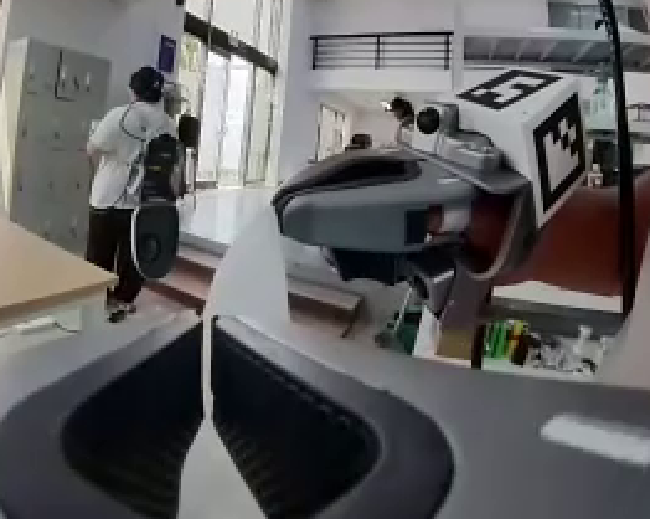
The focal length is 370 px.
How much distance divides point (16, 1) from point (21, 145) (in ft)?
4.794

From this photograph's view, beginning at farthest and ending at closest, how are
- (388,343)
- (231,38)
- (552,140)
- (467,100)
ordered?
1. (231,38)
2. (388,343)
3. (467,100)
4. (552,140)

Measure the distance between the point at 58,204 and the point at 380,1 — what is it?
6957 millimetres

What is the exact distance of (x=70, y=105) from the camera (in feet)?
8.492

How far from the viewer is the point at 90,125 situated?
9.390 ft

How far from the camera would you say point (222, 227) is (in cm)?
393.6

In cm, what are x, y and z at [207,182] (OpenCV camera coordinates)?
(-187.5, -119.6, 578.1)

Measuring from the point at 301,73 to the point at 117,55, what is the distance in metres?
3.913

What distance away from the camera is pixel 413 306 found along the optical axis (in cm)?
261.3

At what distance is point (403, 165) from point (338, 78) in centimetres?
759.8

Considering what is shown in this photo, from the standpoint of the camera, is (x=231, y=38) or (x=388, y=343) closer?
(x=388, y=343)

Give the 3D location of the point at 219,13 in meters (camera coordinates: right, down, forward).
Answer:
(-1.470, -3.746, 4.742)

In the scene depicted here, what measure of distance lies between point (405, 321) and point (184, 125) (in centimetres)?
349.4

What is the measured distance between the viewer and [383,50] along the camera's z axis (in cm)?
678.8

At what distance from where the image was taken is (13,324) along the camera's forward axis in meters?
0.734

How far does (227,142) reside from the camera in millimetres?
5938

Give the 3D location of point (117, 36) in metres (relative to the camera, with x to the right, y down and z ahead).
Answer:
(-2.282, -2.473, 3.240)

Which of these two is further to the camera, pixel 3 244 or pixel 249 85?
pixel 249 85

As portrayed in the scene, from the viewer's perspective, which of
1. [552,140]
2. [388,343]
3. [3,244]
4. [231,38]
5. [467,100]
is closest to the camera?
[552,140]

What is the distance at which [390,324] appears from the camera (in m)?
2.848

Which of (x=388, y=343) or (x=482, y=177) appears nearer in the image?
(x=482, y=177)

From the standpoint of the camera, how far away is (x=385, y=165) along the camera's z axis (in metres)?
0.237

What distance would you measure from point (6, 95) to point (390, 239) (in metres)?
3.555
